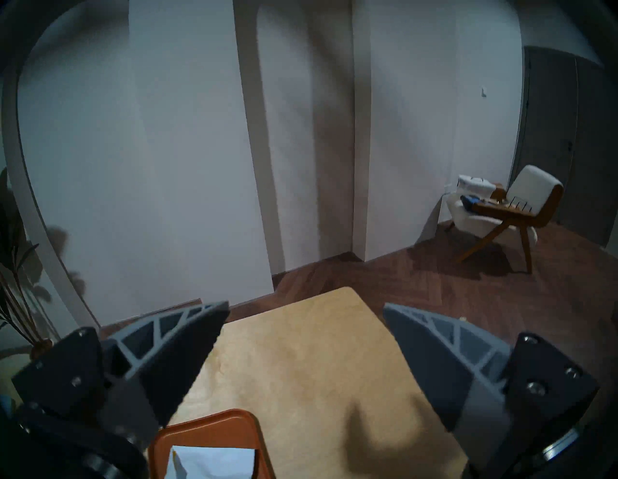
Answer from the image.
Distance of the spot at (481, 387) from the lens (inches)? 2.2
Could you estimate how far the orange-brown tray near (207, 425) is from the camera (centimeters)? 31.4
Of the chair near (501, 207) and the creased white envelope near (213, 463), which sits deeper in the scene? chair
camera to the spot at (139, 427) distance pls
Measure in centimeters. 5.7
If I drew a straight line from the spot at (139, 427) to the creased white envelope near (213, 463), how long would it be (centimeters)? 32.8
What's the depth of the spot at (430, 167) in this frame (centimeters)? 182.9
